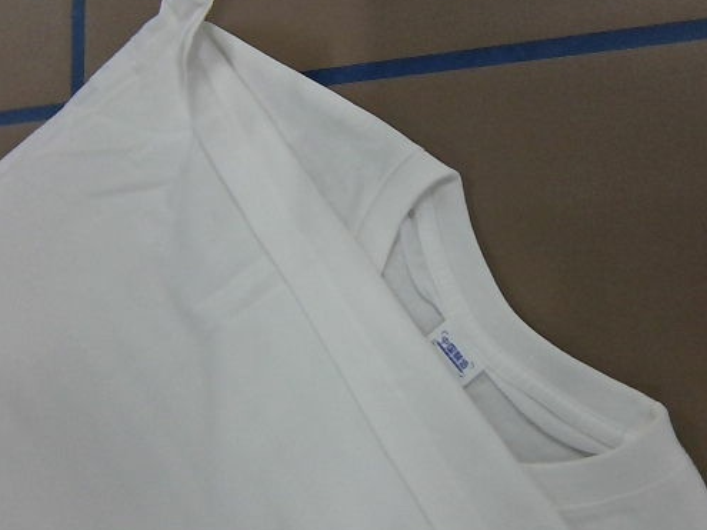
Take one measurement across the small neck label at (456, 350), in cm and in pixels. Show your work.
Actual size ≈ 2.8 cm
Edge pixels: (439, 327), (475, 375)
Apparent size = √((475 - 439)² + (375 - 327)²) = 60 px
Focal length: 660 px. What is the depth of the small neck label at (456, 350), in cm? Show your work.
Depth = focal length · actual size / apparent size = 660 · 2.8 / 60 = 30.8 cm
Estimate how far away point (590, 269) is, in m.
0.316
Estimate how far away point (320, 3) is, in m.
0.369
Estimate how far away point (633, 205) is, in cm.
31.4
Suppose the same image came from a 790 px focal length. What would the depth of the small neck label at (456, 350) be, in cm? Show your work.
Depth = focal length · actual size / apparent size = 790 · 2.8 / 60 = 36.9 cm
